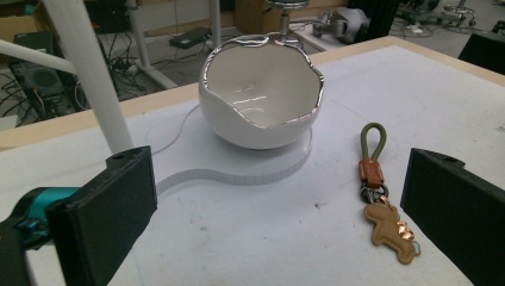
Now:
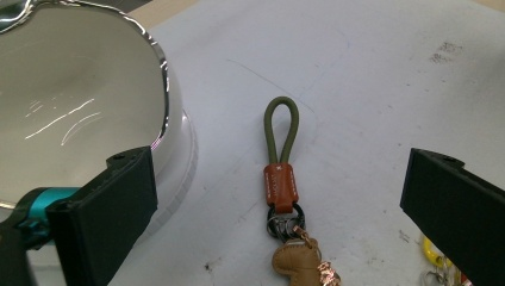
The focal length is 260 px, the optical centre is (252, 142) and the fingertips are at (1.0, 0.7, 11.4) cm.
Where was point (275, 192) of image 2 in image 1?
[367, 173]
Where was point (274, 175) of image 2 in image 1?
[367, 165]
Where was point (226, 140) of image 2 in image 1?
[332, 143]
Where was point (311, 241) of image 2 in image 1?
[393, 207]
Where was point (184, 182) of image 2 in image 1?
[302, 158]
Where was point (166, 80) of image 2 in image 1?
[321, 89]
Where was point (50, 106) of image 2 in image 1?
[244, 92]
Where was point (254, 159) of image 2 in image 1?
[351, 157]
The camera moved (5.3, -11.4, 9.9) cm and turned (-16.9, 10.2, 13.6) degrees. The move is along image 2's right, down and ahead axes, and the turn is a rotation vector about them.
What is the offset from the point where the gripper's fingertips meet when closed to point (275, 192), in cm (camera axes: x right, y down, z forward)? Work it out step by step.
Match in image 1: (367, 173)
Lens distortion: small
Without the rotation = (367, 173) rotated by (16.9, -10.2, -13.6) degrees = (312, 75)
Parallax in y = 75 - 192 = -117 px
Pixels from centre = 75 - 142 = -67 px
Depth = (focal length * move down - pixels from centre * move ahead) / parallax = (260 * (-11.4) - (-67) * 9.9) / (-117) = (-2964 - (-663.3)) / (-117) = -2300.7 / (-117) = 19.7 cm
Right of the camera = (x - centre x) * depth / focal length = (275 - 252) * 19.7 / 260 = 1.7 cm
Down from the camera = (y - centre y) * depth / focal length = (192 - 142) * 19.7 / 260 = 3.8 cm
Offset = (right, down, depth) - fingertips = (1.7, 3.8, 19.7) - (1.0, 0.7, 11.4) = (0.7, 3.1, 8.3) cm
If I closed now, would that point be between the fingertips? no
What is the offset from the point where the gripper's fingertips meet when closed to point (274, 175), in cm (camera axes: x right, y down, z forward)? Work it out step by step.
Match in image 1: (367, 165)
Lens distortion: small
Without the rotation = (367, 165) rotated by (16.9, -10.2, -13.6) degrees = (311, 67)
Parallax in y = 67 - 175 = -108 px
Pixels from centre = 67 - 142 = -75 px
Depth = (focal length * move down - pixels from centre * move ahead) / parallax = (260 * (-11.4) - (-75) * 9.9) / (-108) = (-2964 - (-742.5)) / (-108) = -2221.5 / (-108) = 20.6 cm
Right of the camera = (x - centre x) * depth / focal length = (274 - 252) * 20.6 / 260 = 1.7 cm
Down from the camera = (y - centre y) * depth / focal length = (175 - 142) * 20.6 / 260 = 2.6 cm
Offset = (right, down, depth) - fingertips = (1.7, 2.6, 20.6) - (1.0, 0.7, 11.4) = (0.7, 1.9, 9.2) cm
If I closed now, would that point be between the fingertips? no
